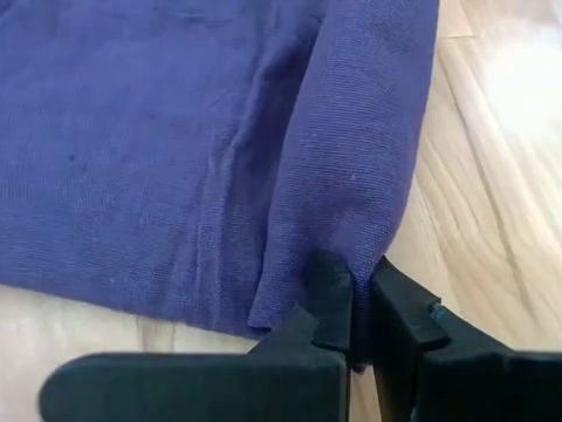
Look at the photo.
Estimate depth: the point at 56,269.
10.9 centimetres
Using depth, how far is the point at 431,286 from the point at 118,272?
9.0 centimetres
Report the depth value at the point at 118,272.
10.9 centimetres
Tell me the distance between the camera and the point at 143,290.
10.8 centimetres
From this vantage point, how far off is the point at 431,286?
11.0 centimetres
